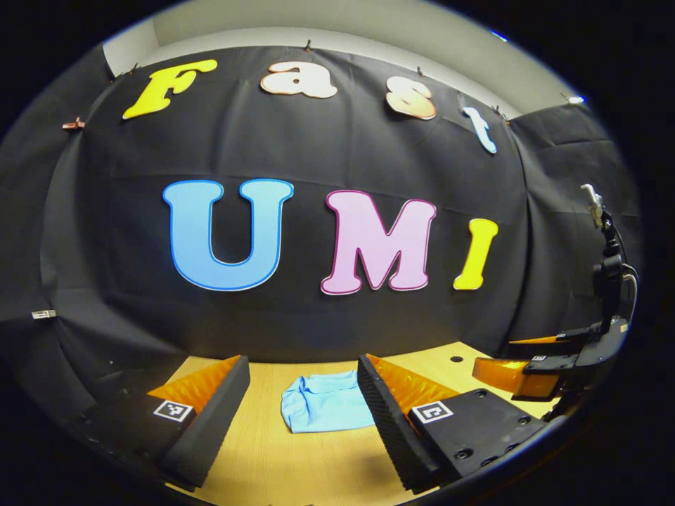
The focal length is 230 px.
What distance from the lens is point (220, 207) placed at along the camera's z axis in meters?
0.509

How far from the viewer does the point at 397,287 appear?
675 mm

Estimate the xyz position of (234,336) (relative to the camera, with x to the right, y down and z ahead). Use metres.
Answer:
(-0.306, 0.290, 0.588)

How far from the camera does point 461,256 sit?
737mm

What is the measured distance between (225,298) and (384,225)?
50.9 centimetres

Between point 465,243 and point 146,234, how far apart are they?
3.386ft

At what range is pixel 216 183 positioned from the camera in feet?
1.635

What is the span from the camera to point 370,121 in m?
0.601

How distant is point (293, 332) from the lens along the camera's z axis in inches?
24.89

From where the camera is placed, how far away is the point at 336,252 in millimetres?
609

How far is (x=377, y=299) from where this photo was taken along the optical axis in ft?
2.213

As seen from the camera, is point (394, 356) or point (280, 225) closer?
point (280, 225)

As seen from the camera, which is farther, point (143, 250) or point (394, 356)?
point (394, 356)

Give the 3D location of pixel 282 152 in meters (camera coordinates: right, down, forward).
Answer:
(-0.141, -0.314, 0.543)

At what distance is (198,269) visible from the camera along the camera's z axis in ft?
1.667

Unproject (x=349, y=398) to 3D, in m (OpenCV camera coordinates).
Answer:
(0.052, 0.479, 0.532)

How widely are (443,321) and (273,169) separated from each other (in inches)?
32.89

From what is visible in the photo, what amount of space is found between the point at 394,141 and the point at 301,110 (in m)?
0.307

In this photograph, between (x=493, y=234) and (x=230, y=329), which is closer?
(x=230, y=329)

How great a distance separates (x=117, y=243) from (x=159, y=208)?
0.195 meters

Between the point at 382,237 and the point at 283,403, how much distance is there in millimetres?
611
